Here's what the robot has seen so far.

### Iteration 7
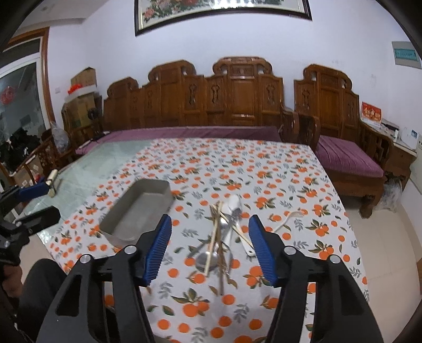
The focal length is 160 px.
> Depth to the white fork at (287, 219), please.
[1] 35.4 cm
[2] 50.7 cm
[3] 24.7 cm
[1] 35.4 cm

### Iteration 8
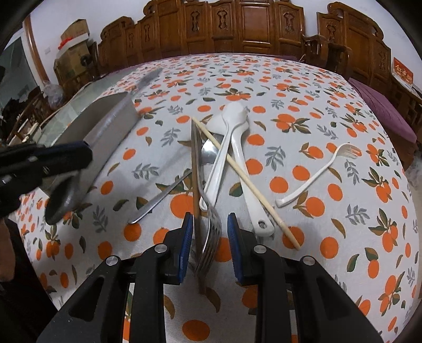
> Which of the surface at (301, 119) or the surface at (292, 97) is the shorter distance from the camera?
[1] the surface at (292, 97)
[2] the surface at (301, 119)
[2] the surface at (301, 119)
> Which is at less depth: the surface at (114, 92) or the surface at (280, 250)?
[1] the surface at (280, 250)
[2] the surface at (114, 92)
[1] the surface at (280, 250)
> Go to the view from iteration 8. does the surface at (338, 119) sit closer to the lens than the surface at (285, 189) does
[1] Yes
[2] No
[2] No

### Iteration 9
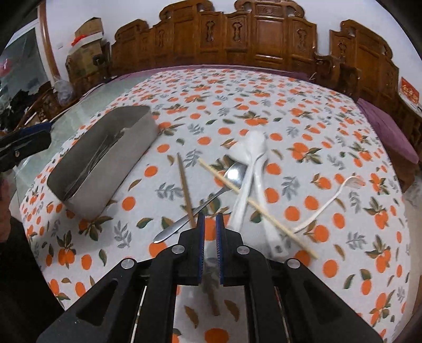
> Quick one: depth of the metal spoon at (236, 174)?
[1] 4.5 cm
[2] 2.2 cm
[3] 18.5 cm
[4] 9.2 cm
[3] 18.5 cm
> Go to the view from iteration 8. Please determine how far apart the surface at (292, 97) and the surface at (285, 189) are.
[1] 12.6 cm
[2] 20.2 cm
[2] 20.2 cm
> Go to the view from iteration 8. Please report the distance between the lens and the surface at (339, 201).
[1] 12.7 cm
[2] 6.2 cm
[1] 12.7 cm
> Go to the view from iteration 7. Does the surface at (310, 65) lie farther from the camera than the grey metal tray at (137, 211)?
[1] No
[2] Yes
[2] Yes
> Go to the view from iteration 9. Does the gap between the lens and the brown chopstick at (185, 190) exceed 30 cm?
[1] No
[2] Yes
[1] No
